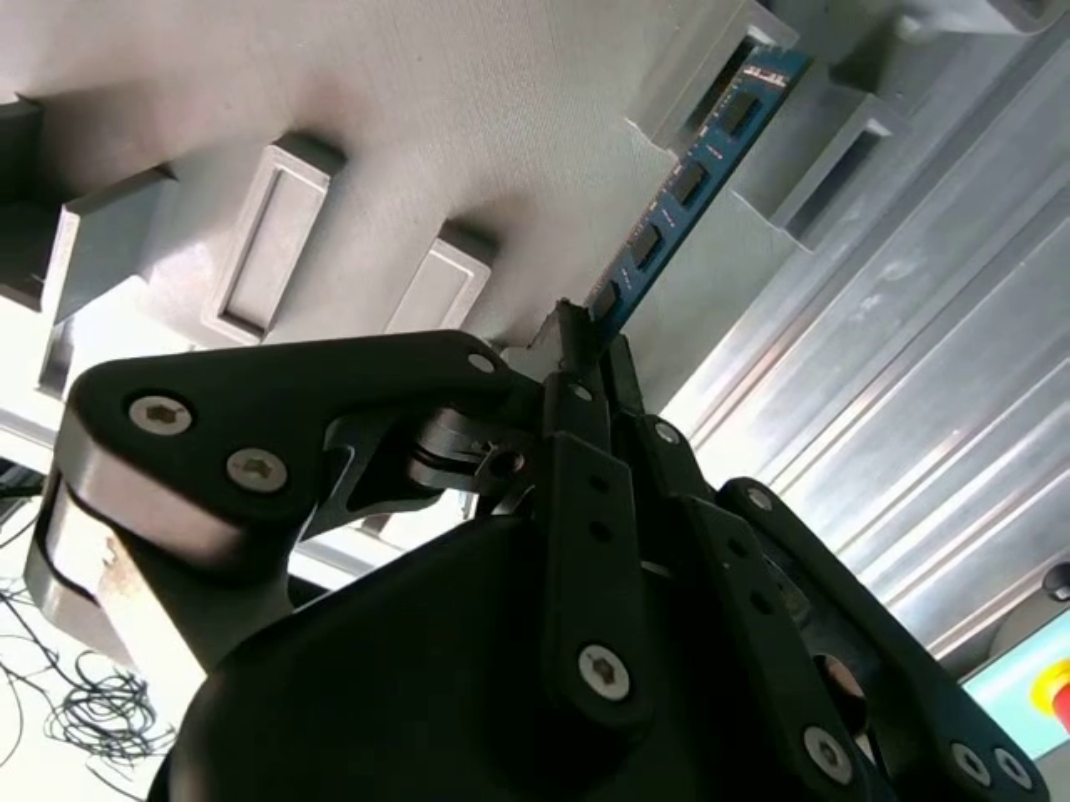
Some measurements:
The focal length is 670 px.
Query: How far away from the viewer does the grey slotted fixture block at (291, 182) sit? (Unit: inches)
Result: approx. 6.7 inches
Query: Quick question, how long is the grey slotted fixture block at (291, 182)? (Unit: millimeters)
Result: approx. 60 millimeters
